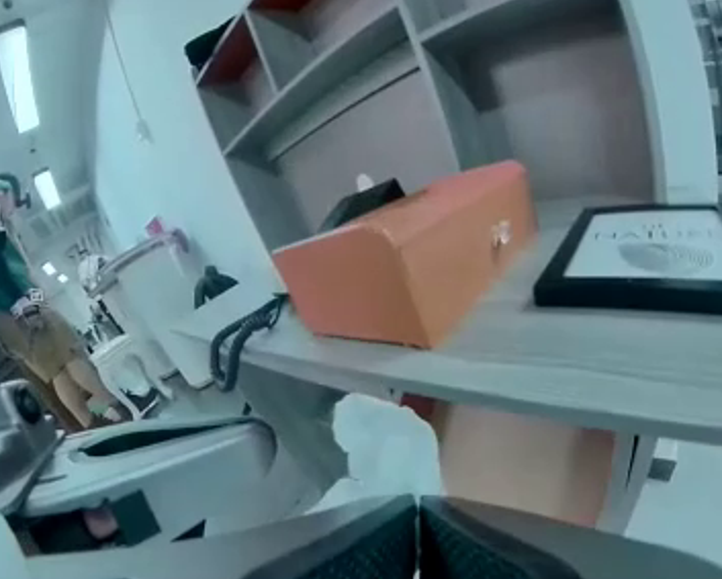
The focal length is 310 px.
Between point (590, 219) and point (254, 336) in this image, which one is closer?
point (590, 219)

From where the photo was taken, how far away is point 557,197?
437 mm

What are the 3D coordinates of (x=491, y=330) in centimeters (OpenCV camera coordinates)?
(8.2, 2.4, 17.9)

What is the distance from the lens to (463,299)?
210 millimetres

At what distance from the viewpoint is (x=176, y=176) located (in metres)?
1.398

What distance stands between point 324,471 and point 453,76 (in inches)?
43.10

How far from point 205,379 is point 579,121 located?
182.3 centimetres

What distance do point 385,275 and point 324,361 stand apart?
93 mm

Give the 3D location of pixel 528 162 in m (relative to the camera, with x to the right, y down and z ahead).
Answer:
(0.267, -0.220, 0.451)

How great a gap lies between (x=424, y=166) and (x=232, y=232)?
3.018 feet

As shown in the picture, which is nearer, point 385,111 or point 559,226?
point 559,226

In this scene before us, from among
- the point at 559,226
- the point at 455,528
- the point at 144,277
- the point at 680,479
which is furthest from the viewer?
the point at 144,277

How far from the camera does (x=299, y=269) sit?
0.832 feet

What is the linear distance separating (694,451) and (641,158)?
3.035 feet

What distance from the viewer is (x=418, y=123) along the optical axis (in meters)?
0.557

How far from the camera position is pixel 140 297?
1430mm

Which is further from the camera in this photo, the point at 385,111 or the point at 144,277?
the point at 144,277

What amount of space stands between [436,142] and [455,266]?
17.37 inches

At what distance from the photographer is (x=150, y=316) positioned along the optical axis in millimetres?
1464

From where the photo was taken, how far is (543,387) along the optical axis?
12.0 cm

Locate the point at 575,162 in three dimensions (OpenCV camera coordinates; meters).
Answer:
(0.324, -0.212, 0.399)

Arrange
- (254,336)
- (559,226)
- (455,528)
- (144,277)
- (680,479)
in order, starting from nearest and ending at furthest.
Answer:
(455,528) < (559,226) < (254,336) < (680,479) < (144,277)

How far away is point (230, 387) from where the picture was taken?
14.53 inches
